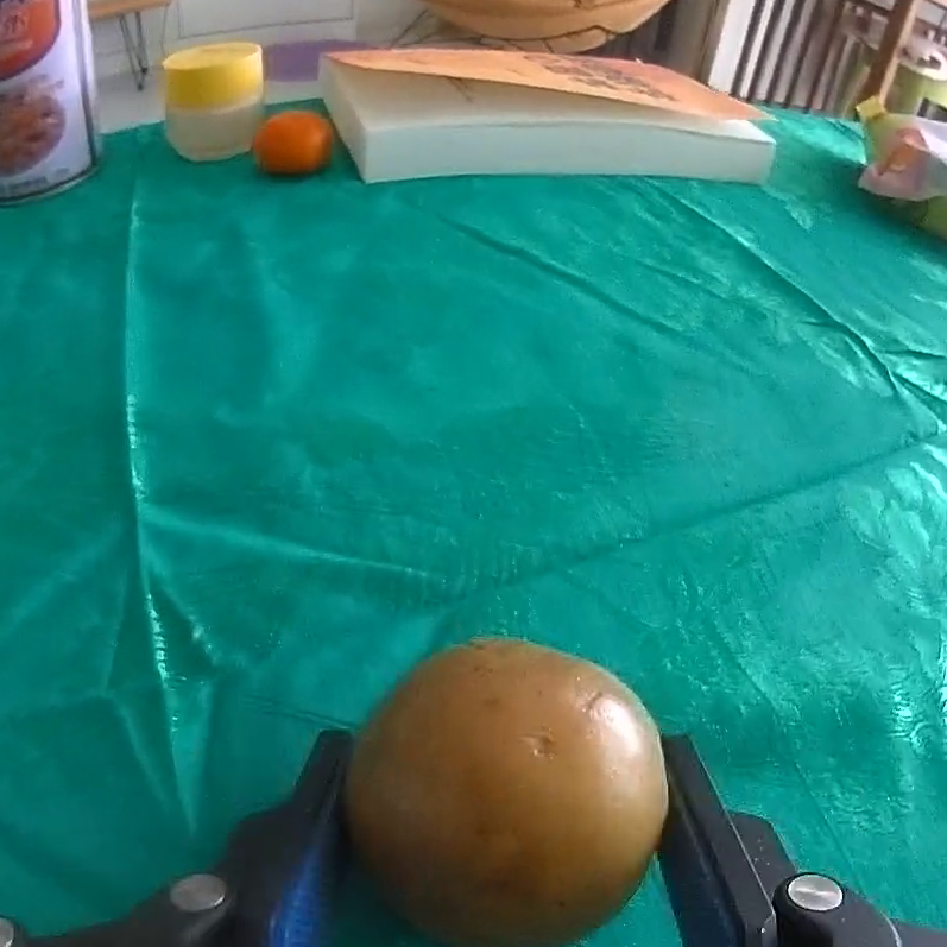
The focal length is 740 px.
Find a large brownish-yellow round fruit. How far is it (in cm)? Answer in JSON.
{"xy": [506, 788], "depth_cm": 8.6}
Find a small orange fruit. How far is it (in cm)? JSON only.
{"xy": [295, 139], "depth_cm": 25.1}
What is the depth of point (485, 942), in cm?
9.3
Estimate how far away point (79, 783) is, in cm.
11.6
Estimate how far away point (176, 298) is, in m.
0.20
